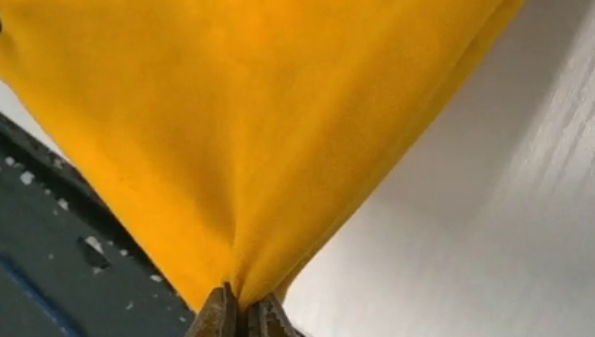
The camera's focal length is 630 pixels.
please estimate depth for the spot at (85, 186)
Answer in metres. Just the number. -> 0.292
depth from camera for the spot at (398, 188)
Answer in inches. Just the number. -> 7.3
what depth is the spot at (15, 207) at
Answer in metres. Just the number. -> 0.331
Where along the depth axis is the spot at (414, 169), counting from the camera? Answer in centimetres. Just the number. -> 18.1
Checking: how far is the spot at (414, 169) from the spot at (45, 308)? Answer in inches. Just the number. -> 8.9
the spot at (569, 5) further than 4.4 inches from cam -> Yes.
